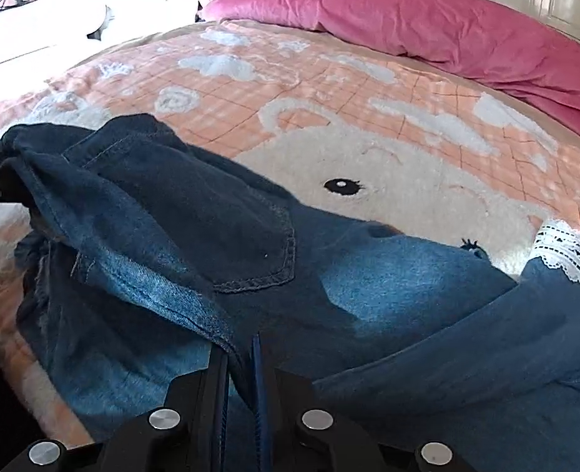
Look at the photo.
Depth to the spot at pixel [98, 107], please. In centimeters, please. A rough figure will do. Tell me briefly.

Somewhere near 39 cm.

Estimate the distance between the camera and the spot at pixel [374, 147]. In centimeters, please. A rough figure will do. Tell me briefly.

Roughly 37 cm.

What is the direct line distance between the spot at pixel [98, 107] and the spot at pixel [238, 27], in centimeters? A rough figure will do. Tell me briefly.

Roughly 52 cm.

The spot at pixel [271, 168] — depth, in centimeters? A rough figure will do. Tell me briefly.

Maybe 32 cm.

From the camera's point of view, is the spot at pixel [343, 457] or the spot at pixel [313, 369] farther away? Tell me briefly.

That's the spot at pixel [313, 369].

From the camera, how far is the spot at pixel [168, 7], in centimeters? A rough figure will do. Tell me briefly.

The spot at pixel [168, 7] sits about 144 cm away.

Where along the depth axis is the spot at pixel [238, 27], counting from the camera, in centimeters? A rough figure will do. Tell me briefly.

I'd say 79 cm.

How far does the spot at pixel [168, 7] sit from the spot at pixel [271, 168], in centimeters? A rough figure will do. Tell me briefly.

Somewhere around 156 cm.

